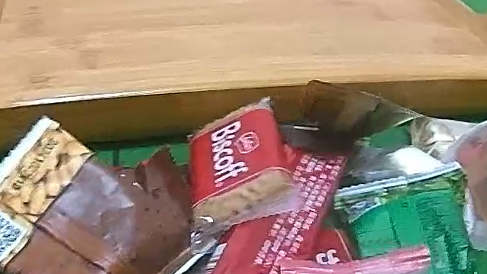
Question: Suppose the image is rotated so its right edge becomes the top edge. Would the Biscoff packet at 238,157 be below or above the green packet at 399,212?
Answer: below

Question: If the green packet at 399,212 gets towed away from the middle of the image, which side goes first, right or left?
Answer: right

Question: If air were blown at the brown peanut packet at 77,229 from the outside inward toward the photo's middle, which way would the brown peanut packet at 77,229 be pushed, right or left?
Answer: right

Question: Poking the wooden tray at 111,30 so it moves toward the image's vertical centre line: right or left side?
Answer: left

